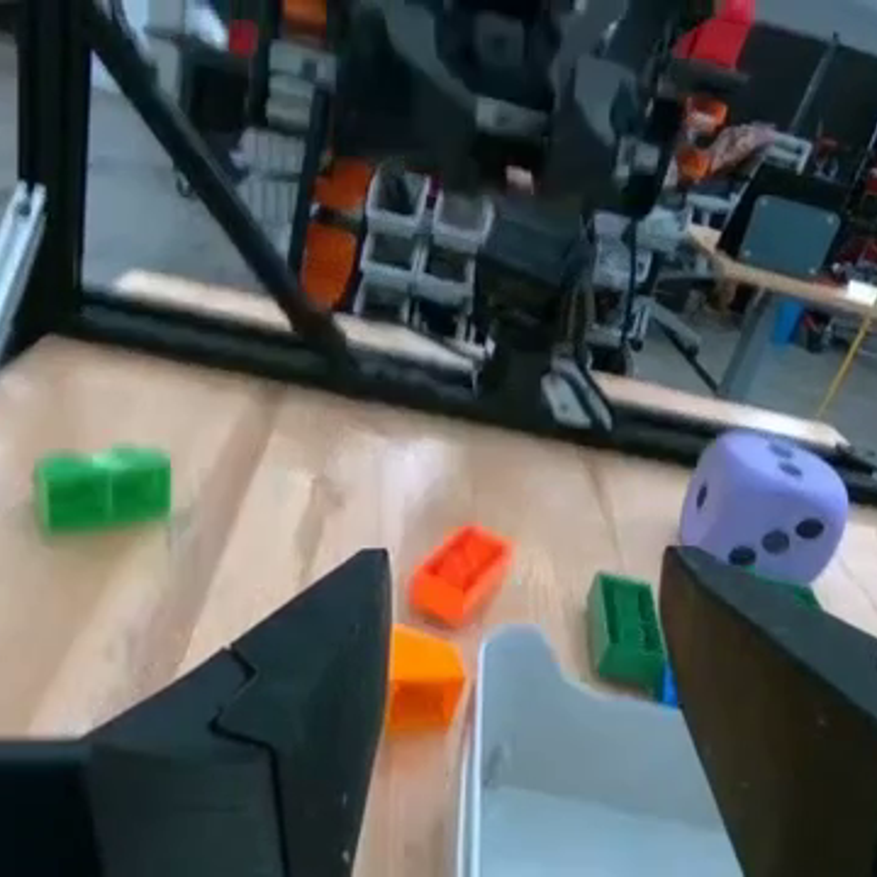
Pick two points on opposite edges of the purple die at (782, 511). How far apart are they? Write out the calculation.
True size ≈ 9.6 cm
Edges: (695, 478), (842, 535)
Apparent size = √((842 − 695)² + (535 − 478)²) = 158 px
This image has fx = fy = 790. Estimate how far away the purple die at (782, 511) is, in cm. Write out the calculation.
Depth = focal length × true size ÷ apparent size = 790 × 9.6 ÷ 158 = 48.0 cm
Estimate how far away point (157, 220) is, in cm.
355.8
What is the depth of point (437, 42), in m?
0.327
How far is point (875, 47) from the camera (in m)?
4.308
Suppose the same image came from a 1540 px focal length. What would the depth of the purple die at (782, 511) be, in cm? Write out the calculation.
Depth = focal length × true size ÷ apparent size = 1540 × 9.6 ÷ 158 = 93.6 cm
